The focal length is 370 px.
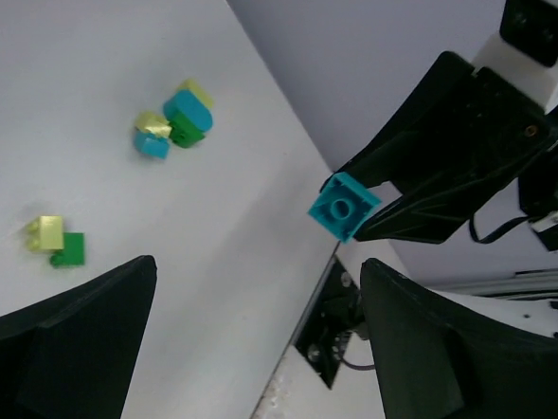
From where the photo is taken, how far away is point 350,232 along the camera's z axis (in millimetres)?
227

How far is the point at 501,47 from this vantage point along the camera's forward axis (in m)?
0.24

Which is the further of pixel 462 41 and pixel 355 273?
pixel 355 273

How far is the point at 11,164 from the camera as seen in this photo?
34.8cm

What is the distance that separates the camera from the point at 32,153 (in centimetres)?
36.3

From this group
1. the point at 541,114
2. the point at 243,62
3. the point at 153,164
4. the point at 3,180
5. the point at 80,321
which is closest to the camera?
the point at 80,321

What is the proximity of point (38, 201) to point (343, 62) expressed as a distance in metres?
0.55

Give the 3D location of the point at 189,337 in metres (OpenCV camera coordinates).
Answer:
(-0.110, 0.156, 0.443)

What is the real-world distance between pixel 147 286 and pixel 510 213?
743 millimetres

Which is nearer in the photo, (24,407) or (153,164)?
(24,407)

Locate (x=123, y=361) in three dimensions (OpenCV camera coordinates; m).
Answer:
(-0.050, 0.049, 0.116)

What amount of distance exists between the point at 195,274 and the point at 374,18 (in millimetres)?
497

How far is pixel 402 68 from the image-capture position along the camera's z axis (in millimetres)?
645

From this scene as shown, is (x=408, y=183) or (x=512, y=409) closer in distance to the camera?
(x=512, y=409)

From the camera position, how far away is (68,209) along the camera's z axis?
1.233 feet

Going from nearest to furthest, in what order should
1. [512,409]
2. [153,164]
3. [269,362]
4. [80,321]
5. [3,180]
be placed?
[512,409] < [80,321] < [3,180] < [153,164] < [269,362]

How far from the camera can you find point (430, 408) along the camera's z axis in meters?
0.08

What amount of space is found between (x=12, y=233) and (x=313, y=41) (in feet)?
1.86

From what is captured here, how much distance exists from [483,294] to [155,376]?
70.2 cm

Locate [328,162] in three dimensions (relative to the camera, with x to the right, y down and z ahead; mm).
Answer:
(108, -103, 825)

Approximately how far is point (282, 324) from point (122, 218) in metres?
0.29

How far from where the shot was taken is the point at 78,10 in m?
0.43

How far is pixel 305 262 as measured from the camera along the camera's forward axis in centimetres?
63.9
